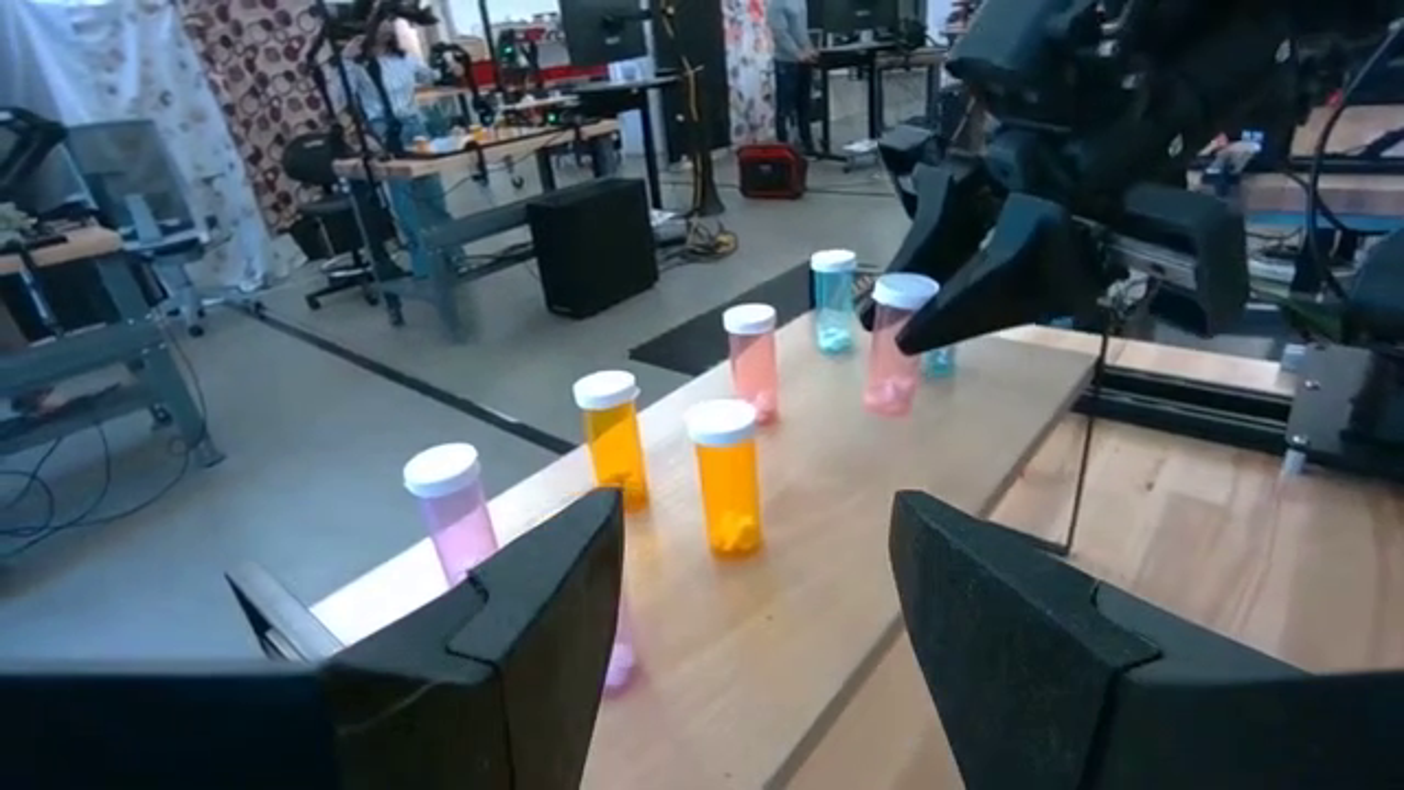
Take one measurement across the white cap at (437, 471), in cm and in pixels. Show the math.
Actual size ≈ 2.6 cm
Edge pixels: (404, 481), (477, 460)
Size in the image = √((477 − 404)² + (481 − 460)²) = 76 px
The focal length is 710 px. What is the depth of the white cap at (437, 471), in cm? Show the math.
Depth = focal length × actual size / size in the image = 710 × 2.6 / 76 = 24.3 cm
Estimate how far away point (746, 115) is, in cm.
513.2
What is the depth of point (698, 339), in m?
3.024
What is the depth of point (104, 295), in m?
2.357
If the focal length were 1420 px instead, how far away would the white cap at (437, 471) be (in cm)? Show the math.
Depth = focal length × actual size / size in the image = 1420 × 2.6 / 76 = 48.6 cm
